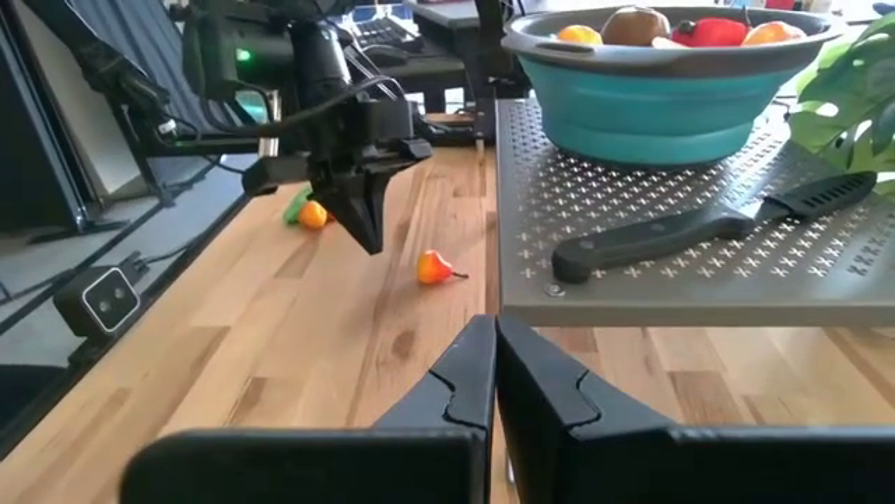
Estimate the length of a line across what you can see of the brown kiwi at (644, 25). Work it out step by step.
Real span ≈ 3.8 cm
Edges: (604, 25), (669, 25)
Apparent span = 669 − 604 = 65 px
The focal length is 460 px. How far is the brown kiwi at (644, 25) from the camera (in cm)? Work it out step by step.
Distance = focal length × real span ÷ apparent span = 460 × 3.8 ÷ 65 = 26.9 cm
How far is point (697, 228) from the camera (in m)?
0.214
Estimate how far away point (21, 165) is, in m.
2.101
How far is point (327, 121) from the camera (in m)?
0.372
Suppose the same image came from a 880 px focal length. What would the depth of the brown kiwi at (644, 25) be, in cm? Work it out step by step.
Distance = focal length × real span ÷ apparent span = 880 × 3.8 ÷ 65 = 51.4 cm
